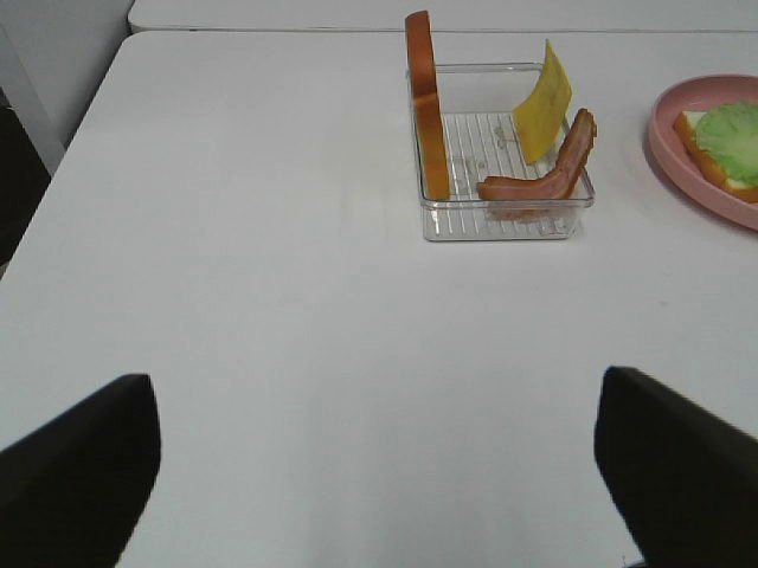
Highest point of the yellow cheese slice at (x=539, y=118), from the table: 0.07 meters.
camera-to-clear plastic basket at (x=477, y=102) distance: 0.59 meters.
